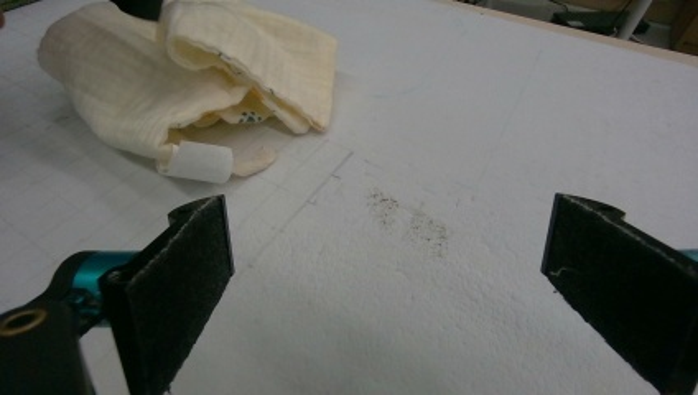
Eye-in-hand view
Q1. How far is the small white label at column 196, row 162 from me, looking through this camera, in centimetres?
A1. around 18.3cm

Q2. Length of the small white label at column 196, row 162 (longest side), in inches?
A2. around 1.2in

